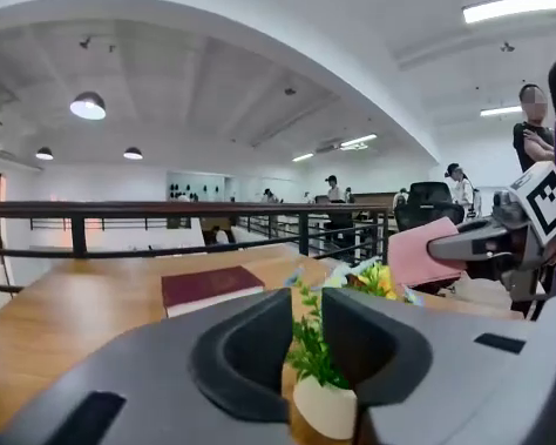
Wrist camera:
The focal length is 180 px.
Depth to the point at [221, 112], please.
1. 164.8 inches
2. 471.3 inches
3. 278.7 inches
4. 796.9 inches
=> 1. 164.8 inches
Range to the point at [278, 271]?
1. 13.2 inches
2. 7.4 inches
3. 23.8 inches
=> 3. 23.8 inches
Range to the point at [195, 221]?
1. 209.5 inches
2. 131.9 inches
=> 1. 209.5 inches
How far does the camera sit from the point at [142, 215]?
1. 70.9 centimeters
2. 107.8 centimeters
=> 1. 70.9 centimeters
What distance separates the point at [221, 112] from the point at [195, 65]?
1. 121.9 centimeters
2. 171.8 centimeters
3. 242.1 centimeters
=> 2. 171.8 centimeters
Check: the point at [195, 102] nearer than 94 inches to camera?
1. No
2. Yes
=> 1. No
